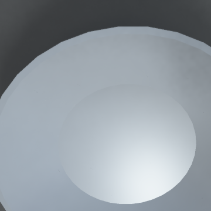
- Compute the distance between the fingertips and the plate near [127, 127]. In inches, please. Round it. Digits only.
= 2
